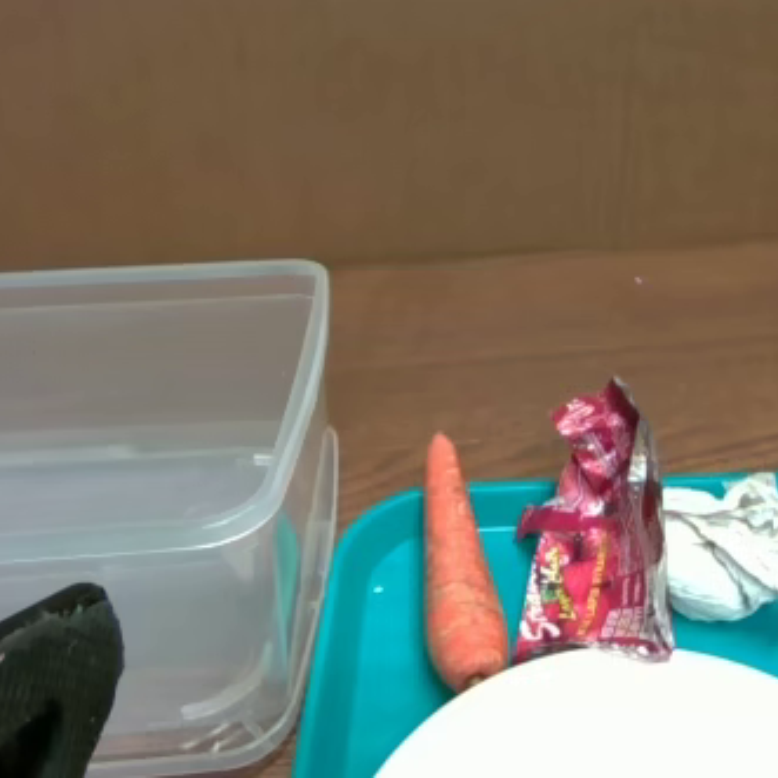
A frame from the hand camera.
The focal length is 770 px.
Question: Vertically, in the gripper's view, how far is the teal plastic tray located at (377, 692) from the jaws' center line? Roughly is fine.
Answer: Looks like 6 in down.

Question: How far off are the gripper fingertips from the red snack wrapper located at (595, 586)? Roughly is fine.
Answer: Something like 8 in.

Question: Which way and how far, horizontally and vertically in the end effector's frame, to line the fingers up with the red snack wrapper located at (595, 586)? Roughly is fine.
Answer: Shift 2 in right and 5 in down.

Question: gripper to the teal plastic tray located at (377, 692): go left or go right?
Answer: Left, as far as I can tell.

